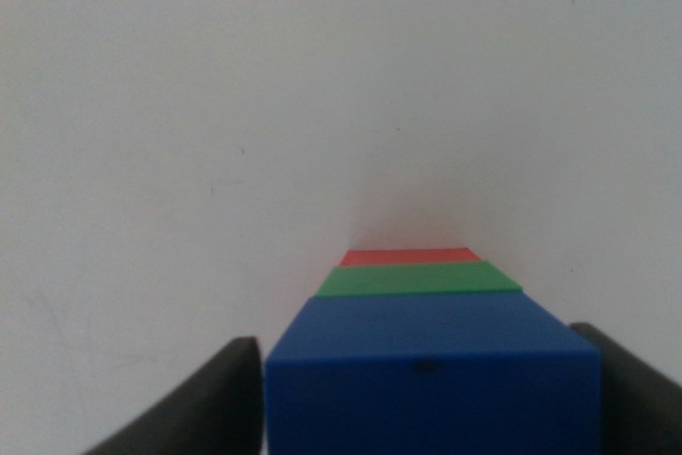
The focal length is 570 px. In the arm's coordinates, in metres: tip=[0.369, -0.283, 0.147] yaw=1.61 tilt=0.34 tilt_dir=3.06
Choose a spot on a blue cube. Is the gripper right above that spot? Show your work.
Blue cube: at (436, 373)
Spot straight below the gripper: (425, 367)
Gap right in the picture ~ 0.000 m
Gap up in the picture ~ 0.007 m
Picture right, in the arm's axes = (cos(yaw), sin(yaw)) = (cos(1.61), sin(1.61)) = (-0.039, 0.999)
Picture up, in the arm's axes = (-sin(yaw), cos(yaw)) = (-0.999, -0.039)
Move = gap right * picture right + gap up * picture up = 0.000 * (-0.039, 0.999) + 0.007 * (-0.999, -0.039) = (-0.007, 0.000) m
New position = tip + move = (0.369, -0.283) + (-0.007, 0.000) = (0.362, -0.283) m
Distance to move = sqrt((-0.007)**2 + 0.000**2) = 0.007 m
Lined up (within 0.02 m)? 0.007 < 0.02, so yes
